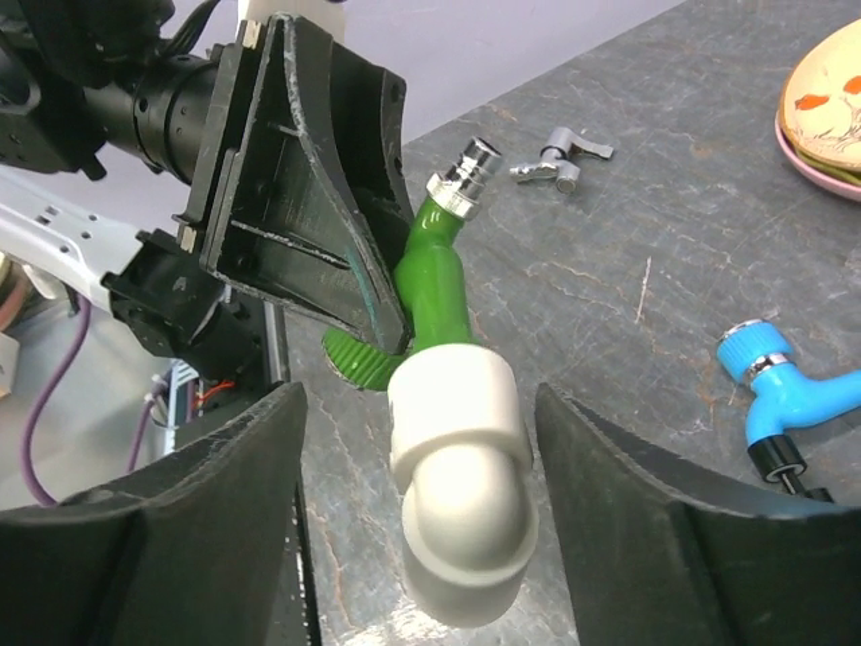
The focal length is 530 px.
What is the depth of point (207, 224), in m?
0.206
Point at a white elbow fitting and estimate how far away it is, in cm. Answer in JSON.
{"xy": [462, 451], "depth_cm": 12.4}
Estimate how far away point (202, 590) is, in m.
0.082
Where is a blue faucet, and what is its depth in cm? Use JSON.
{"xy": [755, 350], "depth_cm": 31.7}
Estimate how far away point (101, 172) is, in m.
0.288
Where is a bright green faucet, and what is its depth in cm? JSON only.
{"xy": [428, 272], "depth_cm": 18.9}
